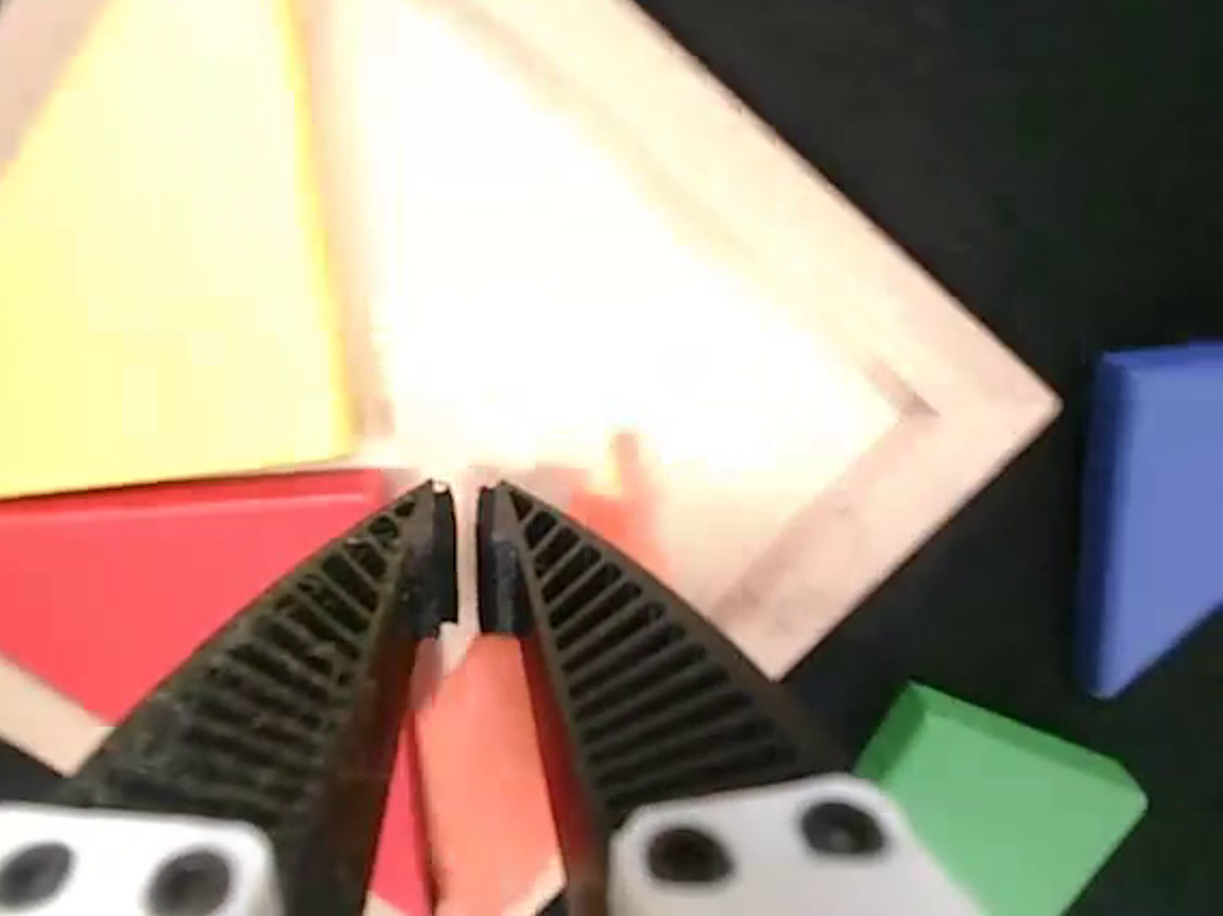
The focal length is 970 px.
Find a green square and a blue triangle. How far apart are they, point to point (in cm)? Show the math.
Green square: at (1019, 809), depth ≈ 13.5 cm
Blue triangle: at (1153, 469), depth ≈ 12.2 cm
Gap in the image plane ≈ 4.9 cm
Depth gap = 13.5 - 12.2 = 1.3 cm
Straight-line distance = sqrt(gap in the image plane^2 + depth gap^2) = sqrt(4.9^2 + 1.3^2) = 5.1 cm
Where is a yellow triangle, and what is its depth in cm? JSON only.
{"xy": [127, 323], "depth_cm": 11.7}
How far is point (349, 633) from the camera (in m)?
0.10
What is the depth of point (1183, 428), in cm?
12.0
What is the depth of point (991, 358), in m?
0.12
